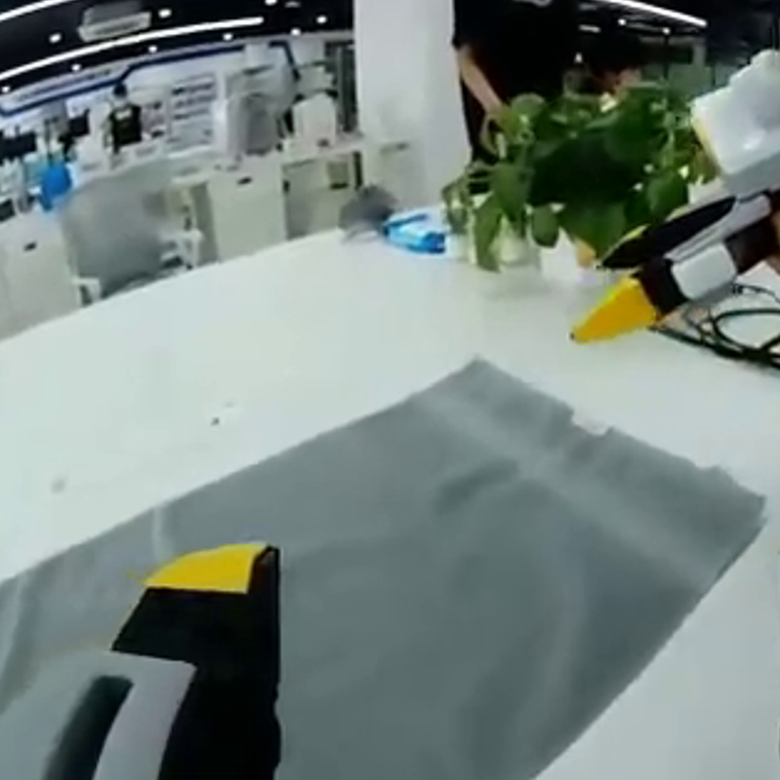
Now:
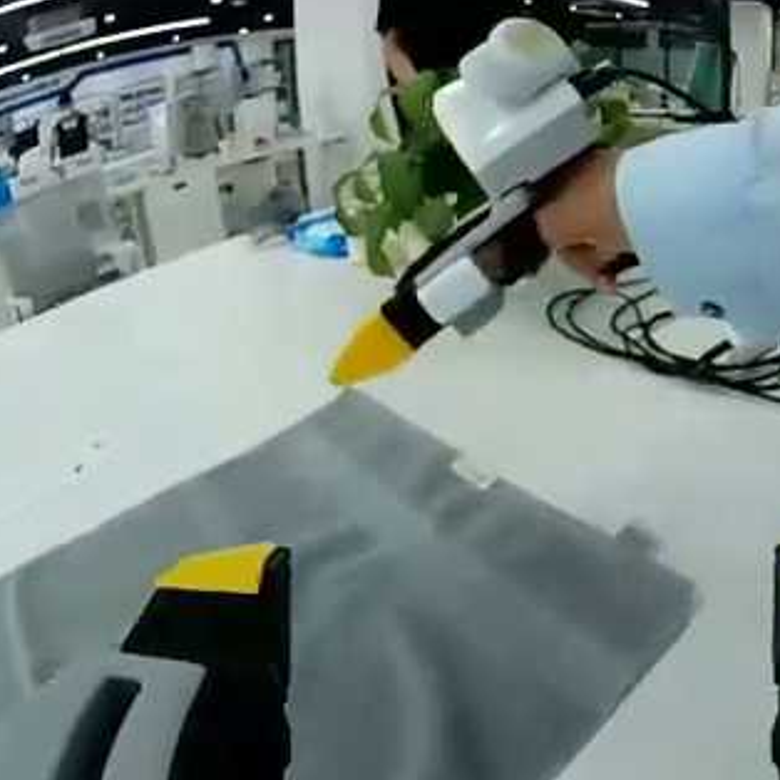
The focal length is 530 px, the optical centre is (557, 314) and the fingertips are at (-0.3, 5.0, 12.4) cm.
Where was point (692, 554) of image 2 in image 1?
[762, 486]
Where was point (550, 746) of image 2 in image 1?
[656, 618]
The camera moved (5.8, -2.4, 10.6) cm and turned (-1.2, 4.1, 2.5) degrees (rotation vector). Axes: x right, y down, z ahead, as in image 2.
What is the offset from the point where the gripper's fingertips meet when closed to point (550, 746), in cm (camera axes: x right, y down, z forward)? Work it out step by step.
Same point in image 1: (656, 618)
Lens distortion: too large to triangulate
Depth by eye: about 18.5 cm
Right of the camera: about -0.3 cm
Down from the camera: about 20.1 cm
Offset = (right, down, depth) - fingertips = (-0.3, 20.1, 18.5) - (-0.3, 5.0, 12.4) = (0.0, 15.1, 6.1) cm
Would closing now pinch that exact spot? no
